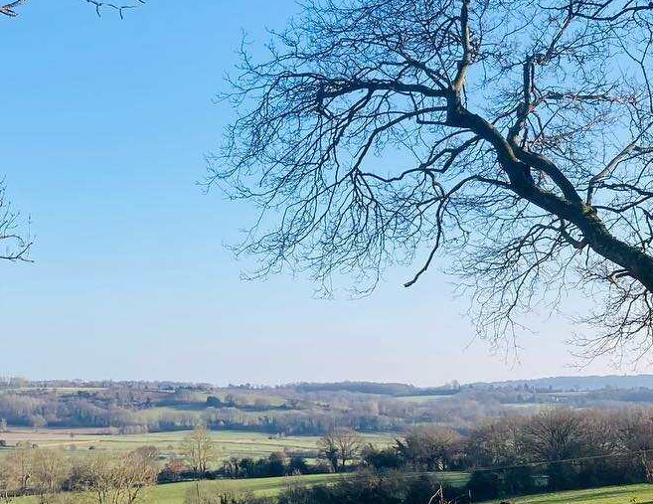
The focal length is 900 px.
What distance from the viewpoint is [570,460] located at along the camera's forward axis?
30.2m

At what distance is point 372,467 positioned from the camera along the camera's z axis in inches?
1186

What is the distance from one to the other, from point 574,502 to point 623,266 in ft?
48.6

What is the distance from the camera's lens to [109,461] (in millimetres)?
25258

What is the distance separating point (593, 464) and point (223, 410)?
52.7m

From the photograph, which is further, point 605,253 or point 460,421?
point 460,421

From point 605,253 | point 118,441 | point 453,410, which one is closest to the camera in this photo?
point 605,253

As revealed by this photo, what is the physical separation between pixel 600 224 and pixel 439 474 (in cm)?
1737

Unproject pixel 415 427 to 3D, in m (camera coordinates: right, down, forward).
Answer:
(3.97, 7.99, 42.57)

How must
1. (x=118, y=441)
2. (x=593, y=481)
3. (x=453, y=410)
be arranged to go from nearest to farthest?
(x=593, y=481), (x=118, y=441), (x=453, y=410)

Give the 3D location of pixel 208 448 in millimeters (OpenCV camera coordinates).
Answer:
(-5136, 8353, 38751)

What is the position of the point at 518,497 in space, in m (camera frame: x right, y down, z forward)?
(5.62, 7.26, 28.16)

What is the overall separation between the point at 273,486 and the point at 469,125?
2129 centimetres

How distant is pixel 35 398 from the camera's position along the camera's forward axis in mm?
74637

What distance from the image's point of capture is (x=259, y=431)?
6641cm

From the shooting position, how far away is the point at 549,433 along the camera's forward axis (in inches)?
1320

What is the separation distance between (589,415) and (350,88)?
97.1ft

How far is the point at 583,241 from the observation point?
464 inches

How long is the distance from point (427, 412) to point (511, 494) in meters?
47.6

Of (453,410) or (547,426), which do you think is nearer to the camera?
(547,426)

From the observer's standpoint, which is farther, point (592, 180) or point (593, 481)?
point (593, 481)

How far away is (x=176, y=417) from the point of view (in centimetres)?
7457

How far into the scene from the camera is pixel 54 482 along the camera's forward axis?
22.8 metres
